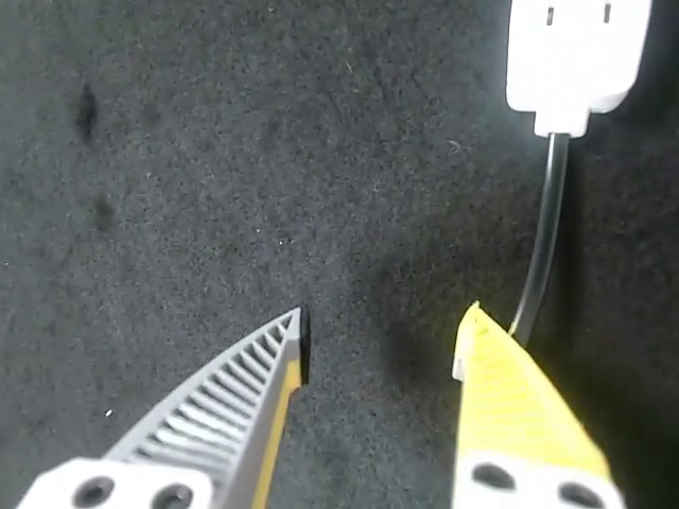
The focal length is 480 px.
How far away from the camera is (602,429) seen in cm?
12.2

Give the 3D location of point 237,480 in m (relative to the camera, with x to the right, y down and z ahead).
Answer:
(-0.014, 0.037, 0.077)

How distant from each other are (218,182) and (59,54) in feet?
0.319

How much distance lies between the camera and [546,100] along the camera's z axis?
0.119 metres

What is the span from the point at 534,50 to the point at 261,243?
0.312 ft

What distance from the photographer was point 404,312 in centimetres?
14.1

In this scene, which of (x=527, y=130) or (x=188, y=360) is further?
(x=188, y=360)

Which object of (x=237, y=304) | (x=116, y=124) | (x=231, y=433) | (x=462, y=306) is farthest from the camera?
(x=116, y=124)

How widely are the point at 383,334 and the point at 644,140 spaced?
0.086m

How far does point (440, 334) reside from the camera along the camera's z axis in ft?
0.449

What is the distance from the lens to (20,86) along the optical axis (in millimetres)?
206

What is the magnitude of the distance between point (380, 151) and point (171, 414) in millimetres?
95

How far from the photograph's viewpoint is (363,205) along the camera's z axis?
0.148 m

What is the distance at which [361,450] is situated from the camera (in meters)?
0.142

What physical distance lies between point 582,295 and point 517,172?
0.121 feet

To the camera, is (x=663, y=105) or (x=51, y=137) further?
(x=51, y=137)

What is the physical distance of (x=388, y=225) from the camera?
0.475ft

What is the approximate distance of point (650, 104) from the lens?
0.408 feet

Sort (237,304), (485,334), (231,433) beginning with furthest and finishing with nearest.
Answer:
(237,304), (485,334), (231,433)

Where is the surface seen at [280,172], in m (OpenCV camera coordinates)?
(-0.016, -0.025, 0.159)

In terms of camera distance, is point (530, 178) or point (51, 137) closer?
point (530, 178)

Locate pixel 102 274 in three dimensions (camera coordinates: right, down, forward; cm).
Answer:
(-8.5, 1.0, 18.2)

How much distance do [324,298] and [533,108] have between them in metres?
0.079
